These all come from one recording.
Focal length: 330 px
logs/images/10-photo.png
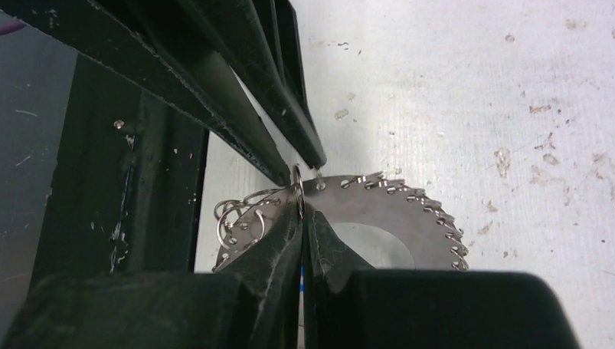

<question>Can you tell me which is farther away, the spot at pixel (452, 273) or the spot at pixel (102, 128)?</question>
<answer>spot at pixel (102, 128)</answer>
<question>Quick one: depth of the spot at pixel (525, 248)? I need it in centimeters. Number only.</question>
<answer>22.4</answer>
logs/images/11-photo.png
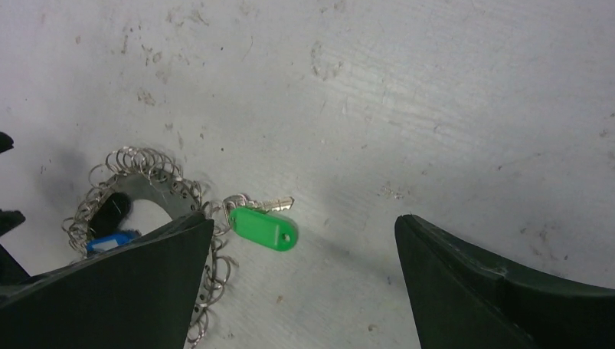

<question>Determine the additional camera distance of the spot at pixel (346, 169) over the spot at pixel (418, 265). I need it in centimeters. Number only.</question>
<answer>8.8</answer>
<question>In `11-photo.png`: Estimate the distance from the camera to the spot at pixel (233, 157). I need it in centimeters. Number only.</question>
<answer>23.1</answer>
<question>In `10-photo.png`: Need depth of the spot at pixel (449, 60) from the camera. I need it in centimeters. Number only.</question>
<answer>26.2</answer>
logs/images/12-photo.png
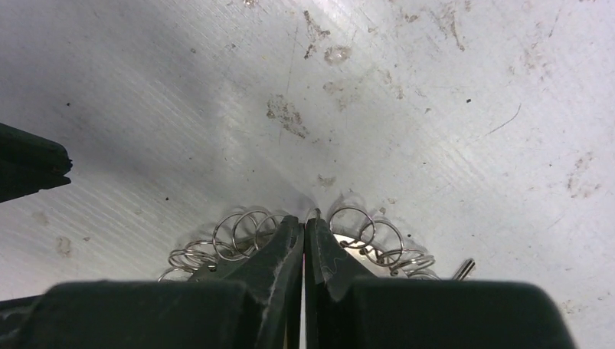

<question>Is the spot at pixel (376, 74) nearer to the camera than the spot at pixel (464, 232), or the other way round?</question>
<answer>spot at pixel (376, 74)</answer>
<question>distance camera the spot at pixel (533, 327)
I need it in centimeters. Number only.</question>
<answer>3.1</answer>
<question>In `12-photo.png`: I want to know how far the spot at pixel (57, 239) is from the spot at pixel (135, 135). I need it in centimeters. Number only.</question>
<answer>6.7</answer>
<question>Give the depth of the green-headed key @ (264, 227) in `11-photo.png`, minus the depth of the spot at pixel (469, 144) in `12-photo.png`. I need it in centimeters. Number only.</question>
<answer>6.2</answer>
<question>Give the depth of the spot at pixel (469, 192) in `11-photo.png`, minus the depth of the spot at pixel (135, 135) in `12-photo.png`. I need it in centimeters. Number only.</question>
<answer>3.3</answer>
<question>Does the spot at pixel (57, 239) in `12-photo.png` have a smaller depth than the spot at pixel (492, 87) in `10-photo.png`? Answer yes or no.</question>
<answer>Yes.</answer>
